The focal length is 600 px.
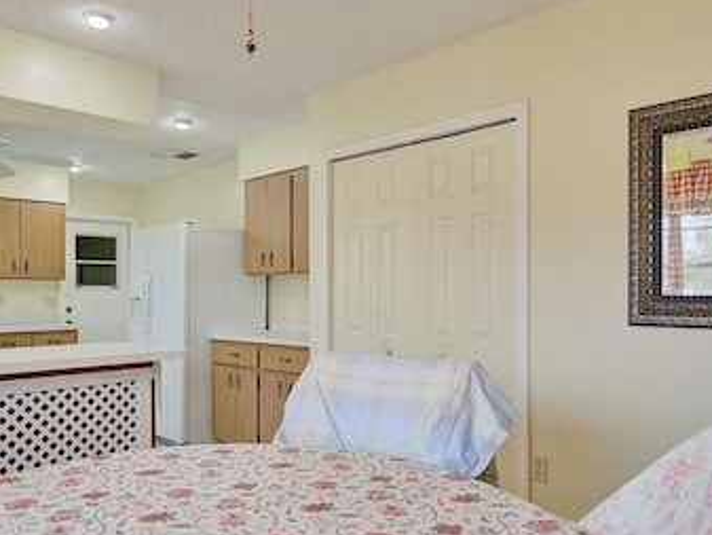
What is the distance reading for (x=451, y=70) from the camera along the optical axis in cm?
306

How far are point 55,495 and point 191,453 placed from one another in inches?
15.1

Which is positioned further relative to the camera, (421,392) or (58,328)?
(58,328)

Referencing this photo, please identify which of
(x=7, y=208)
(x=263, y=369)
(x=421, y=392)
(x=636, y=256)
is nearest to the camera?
(x=421, y=392)

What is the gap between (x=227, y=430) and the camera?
4292 mm

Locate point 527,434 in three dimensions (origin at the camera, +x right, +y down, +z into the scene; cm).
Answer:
(74, 74, 268)

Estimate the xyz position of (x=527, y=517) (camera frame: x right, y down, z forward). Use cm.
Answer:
(31, 47, 112)

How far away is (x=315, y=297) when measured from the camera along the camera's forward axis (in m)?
3.61

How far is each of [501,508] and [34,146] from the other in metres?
4.83

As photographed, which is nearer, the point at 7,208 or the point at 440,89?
the point at 440,89

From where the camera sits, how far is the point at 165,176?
5.98 m

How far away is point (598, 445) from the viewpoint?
249cm

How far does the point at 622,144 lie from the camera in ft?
8.21

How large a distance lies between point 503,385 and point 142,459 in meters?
1.85

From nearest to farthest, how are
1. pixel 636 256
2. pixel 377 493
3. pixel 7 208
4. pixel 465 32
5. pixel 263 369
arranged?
pixel 377 493
pixel 636 256
pixel 465 32
pixel 263 369
pixel 7 208

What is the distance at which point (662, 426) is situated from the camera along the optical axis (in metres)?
2.35

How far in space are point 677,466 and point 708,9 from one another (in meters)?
2.00

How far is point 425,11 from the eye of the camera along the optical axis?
2.67 meters

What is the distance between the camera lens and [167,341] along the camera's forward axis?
175 inches

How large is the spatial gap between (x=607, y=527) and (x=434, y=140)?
7.84 feet

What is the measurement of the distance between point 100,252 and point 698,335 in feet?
18.1

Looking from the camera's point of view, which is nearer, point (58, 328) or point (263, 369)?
point (263, 369)

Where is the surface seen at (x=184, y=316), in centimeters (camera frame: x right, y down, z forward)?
(-129, 37, 434)
